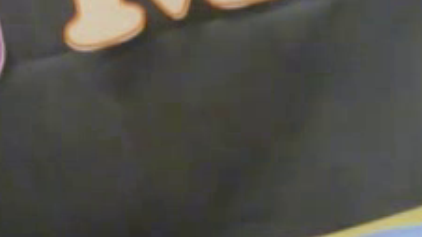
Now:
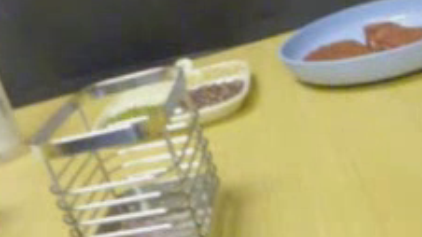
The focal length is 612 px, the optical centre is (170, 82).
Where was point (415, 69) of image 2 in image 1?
out of view
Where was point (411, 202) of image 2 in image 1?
out of view
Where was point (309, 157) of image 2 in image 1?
out of view
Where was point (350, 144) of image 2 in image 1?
out of view
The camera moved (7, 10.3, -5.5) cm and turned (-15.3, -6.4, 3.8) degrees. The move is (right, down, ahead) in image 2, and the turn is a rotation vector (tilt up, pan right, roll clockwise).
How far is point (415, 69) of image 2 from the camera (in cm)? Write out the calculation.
Match in image 1: out of view, so can't triangulate
Depth: about 49.4 cm
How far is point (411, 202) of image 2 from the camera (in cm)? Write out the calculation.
Match in image 1: out of view, so can't triangulate
Depth: about 30.3 cm
